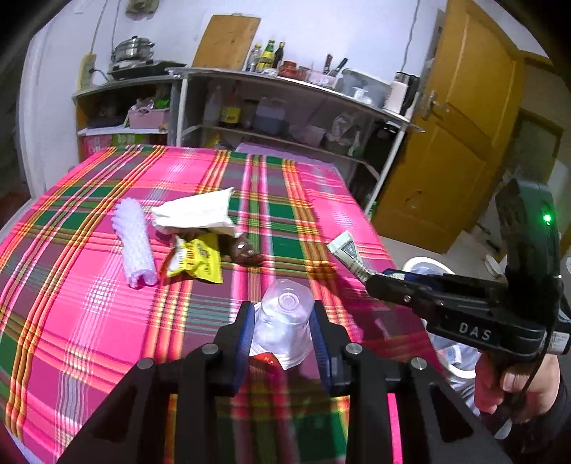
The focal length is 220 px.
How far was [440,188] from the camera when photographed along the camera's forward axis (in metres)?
1.075

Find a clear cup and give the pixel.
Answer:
[283, 321]

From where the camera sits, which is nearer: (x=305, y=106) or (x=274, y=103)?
(x=274, y=103)

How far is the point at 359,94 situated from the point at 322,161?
1.545ft

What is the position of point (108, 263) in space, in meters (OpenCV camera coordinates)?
(-0.172, 0.013, 0.166)

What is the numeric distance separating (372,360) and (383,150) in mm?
1304

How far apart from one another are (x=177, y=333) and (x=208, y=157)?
35.9 cm

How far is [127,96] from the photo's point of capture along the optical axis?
729mm

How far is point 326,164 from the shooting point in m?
1.122

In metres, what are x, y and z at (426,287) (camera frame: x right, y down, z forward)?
(0.100, 0.026, 0.129)

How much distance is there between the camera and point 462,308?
0.088 metres

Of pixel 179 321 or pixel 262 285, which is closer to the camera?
pixel 179 321

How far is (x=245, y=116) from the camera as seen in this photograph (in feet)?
3.462

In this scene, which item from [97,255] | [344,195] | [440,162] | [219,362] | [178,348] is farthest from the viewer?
[440,162]

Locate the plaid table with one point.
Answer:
(89,321)

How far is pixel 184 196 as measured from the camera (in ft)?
0.905

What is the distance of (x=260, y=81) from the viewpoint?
782 mm

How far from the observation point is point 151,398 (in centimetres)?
4.9

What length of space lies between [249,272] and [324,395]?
0.420 ft
